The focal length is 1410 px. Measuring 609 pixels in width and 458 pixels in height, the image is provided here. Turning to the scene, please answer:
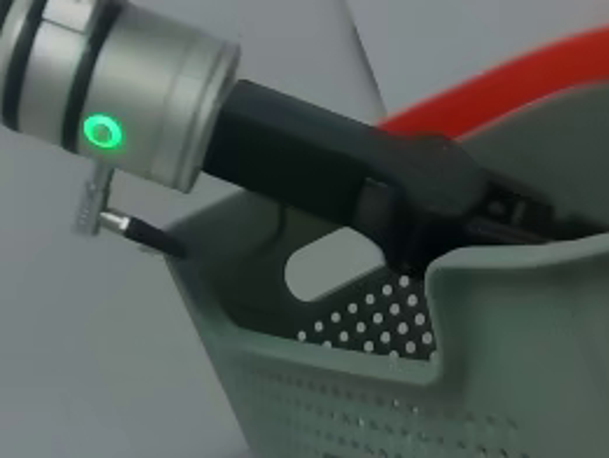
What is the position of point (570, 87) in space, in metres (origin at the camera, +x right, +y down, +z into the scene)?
(0.129, -0.068, 0.706)

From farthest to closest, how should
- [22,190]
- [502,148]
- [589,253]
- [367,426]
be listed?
1. [22,190]
2. [502,148]
3. [367,426]
4. [589,253]

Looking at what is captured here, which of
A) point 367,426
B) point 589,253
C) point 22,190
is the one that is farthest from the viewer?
point 22,190

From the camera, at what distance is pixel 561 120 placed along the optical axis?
70.8 centimetres

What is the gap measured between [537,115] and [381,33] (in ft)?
0.764

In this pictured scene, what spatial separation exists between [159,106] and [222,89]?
0.93 inches

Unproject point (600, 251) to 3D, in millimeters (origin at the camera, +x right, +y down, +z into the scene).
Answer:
(68, 5, 329)

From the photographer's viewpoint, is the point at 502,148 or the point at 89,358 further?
the point at 89,358

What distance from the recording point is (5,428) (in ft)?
2.874

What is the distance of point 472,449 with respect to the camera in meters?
0.413

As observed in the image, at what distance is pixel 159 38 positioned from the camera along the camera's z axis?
51.6 cm

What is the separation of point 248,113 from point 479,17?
1.131ft

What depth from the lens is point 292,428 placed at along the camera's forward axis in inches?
21.35

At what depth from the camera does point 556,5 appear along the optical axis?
76.9cm

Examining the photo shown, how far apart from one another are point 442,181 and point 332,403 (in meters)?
0.091

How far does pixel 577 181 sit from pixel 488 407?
0.339m

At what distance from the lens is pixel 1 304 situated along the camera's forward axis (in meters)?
0.870

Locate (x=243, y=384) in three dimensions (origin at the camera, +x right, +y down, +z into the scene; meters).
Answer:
(-0.024, 0.063, 0.569)

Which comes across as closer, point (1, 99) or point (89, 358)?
point (1, 99)

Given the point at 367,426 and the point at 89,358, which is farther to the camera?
the point at 89,358

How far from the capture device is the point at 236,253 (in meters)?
0.654

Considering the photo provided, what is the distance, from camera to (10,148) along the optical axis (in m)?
0.866

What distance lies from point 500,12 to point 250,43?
181mm
